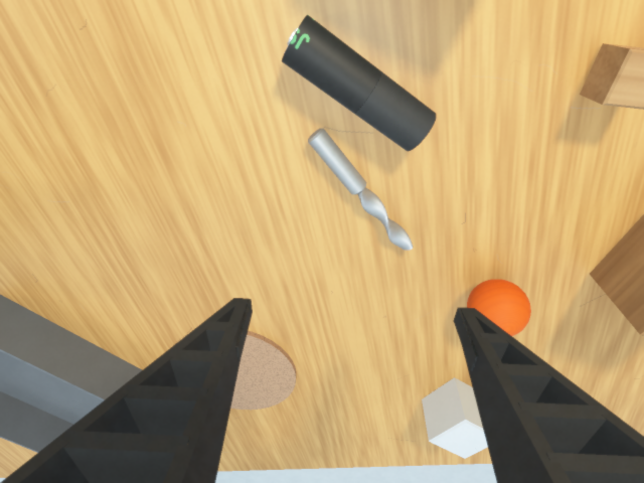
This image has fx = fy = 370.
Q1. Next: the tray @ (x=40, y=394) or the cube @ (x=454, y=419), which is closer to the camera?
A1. The cube.

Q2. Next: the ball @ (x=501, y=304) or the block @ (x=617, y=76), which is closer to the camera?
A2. The block.

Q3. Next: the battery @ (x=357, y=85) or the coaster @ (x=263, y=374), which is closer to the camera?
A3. The battery.

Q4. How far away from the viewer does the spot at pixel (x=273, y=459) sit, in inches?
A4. 14.8 in.

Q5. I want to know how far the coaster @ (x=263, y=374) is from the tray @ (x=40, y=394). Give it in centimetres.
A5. 21.3 cm.

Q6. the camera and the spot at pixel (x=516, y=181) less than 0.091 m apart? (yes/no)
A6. No.

